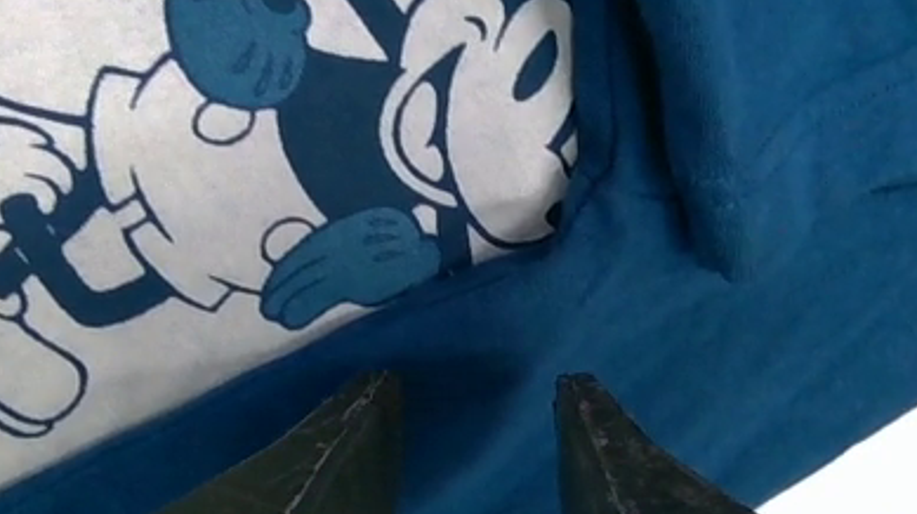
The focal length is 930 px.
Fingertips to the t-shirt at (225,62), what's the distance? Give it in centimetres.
6.4
